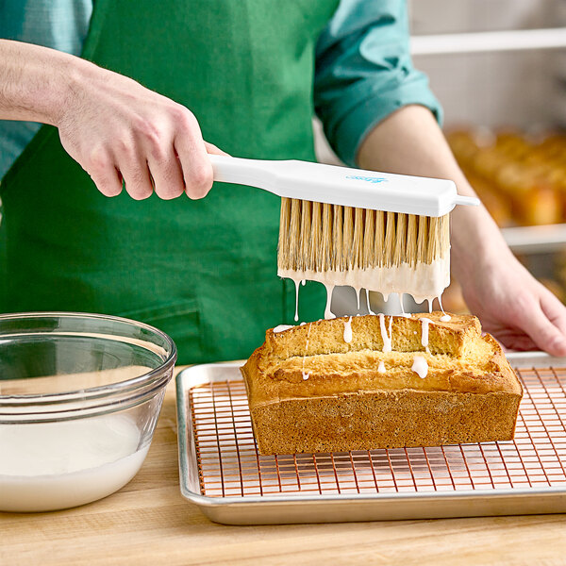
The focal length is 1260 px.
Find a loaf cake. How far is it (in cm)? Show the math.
Position in the image: (379, 384)
Edge pixels: (247, 390), (517, 380)
Span in pixels = sqrt((517 - 247)**2 + (390 - 380)**2) = 270 px
True span ~ 22.4 cm
Distance = focal length * true span / span in pixels = 1260 * 22.4 / 270 = 104.5 cm
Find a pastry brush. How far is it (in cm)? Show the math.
Position in the image: (357, 223)
Edge pixels: (215, 179), (449, 253)
Span in pixels = sqrt((449 - 215)**2 + (253 - 179)**2) = 245 px
True span ~ 20.4 cm
Distance = focal length * true span / span in pixels = 1260 * 20.4 / 245 = 104.9 cm
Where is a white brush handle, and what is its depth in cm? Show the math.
Position in the image: (342, 185)
Edge pixels: (212, 166), (476, 204)
Span in pixels = sqrt((476 - 212)**2 + (204 - 166)**2) = 267 px
True span ~ 21.7 cm
Distance = focal length * true span / span in pixels = 1260 * 21.7 / 267 = 102.4 cm
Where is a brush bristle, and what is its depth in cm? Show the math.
Position in the image: (357, 238)
Edge pixels: (279, 236), (449, 240)
Span in pixels = sqrt((449 - 279)**2 + (240 - 236)**2) = 170 px
True span ~ 14.3 cm
Distance = focal length * true span / span in pixels = 1260 * 14.3 / 170 = 106.0 cm
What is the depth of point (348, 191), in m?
1.01
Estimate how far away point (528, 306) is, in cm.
126.6
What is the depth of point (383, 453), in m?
1.04
